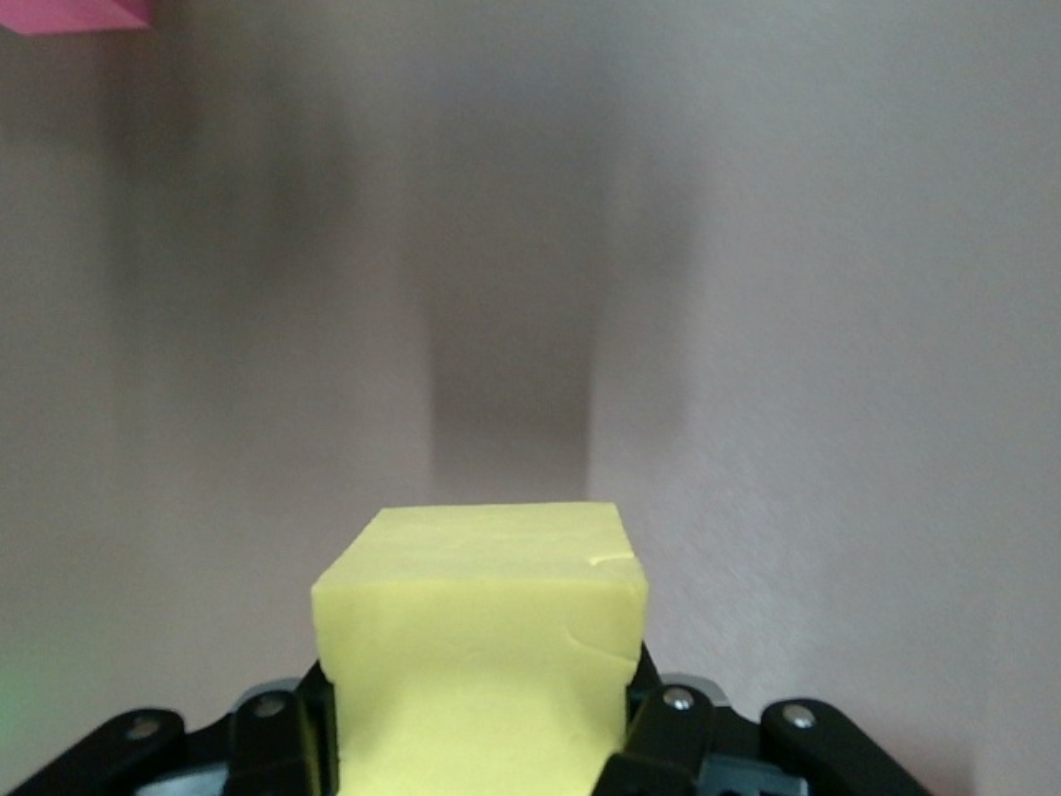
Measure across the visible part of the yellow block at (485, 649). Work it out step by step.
Physical size ≈ 5.9 cm
Edge pixels: (319, 649), (639, 649)
Size in pixels = 639 - 319 = 320 px
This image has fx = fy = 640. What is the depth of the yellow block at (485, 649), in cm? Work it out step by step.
Depth = focal length × physical size / size in pixels = 640 × 5.9 / 320 = 11.8 cm
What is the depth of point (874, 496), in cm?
24.7
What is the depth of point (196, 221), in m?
0.284
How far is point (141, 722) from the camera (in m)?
0.104
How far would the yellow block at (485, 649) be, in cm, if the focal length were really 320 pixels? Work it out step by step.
Depth = focal length × physical size / size in pixels = 320 × 5.9 / 320 = 5.9 cm
